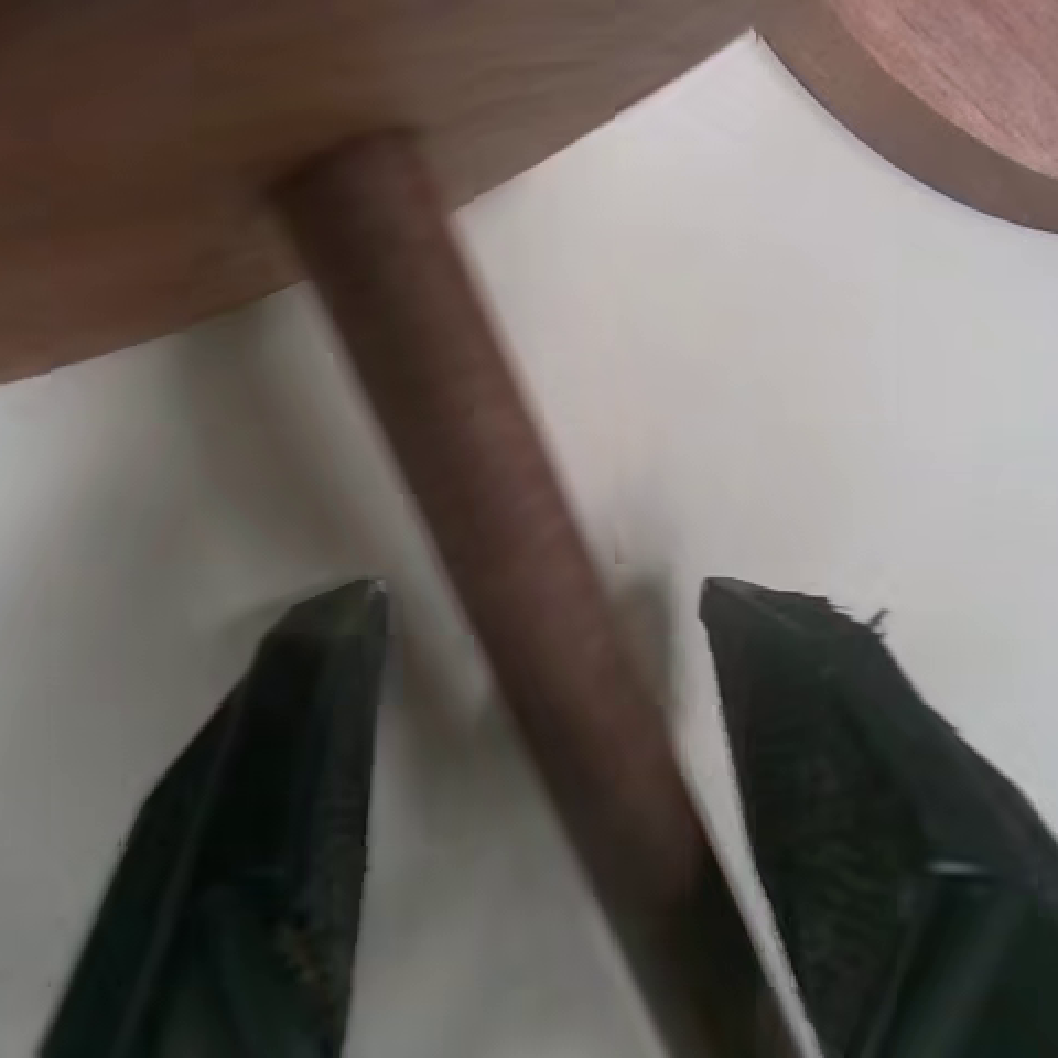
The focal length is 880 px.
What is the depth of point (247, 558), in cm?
10.5
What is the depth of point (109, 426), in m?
0.104
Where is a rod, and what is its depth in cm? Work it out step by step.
Pixel: (497, 574)
Endpoints: (479, 640), (599, 585)
Size in pixels = sqrt((599 - 479)**2 + (640 - 585)**2) = 132 px
True size ~ 1.2 cm
Depth = focal length * true size / size in pixels = 880 * 1.2 / 132 = 8.0 cm
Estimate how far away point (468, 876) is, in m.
0.094
